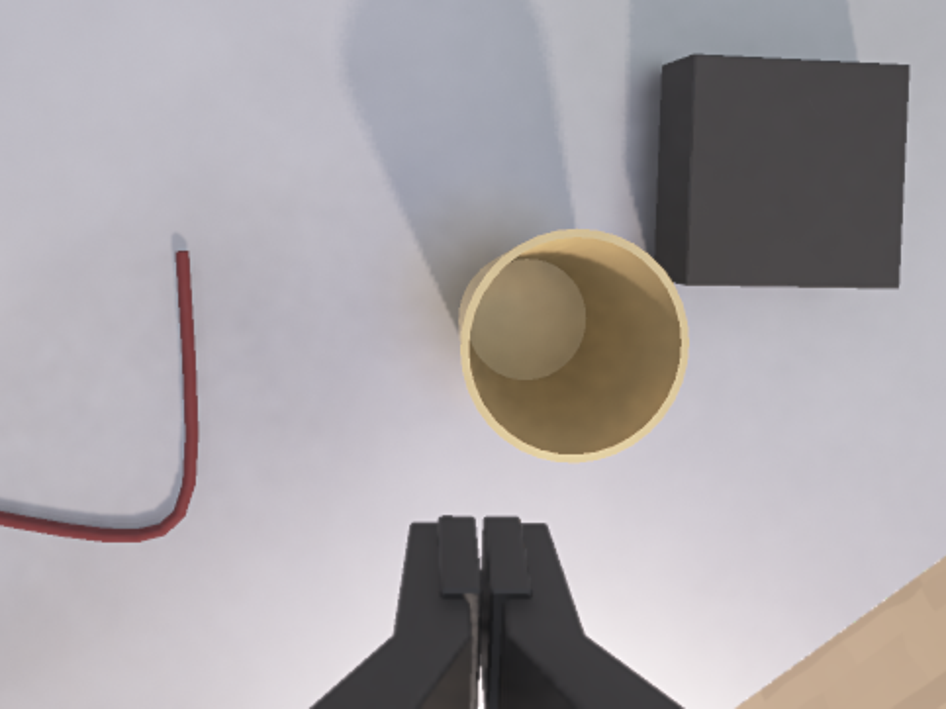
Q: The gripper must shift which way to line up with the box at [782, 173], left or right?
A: right
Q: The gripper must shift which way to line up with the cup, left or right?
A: right
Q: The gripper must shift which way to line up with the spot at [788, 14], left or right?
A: right
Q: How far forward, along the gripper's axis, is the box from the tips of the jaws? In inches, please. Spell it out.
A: ten inches
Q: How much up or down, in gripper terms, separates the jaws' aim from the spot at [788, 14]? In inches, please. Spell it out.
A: two inches up
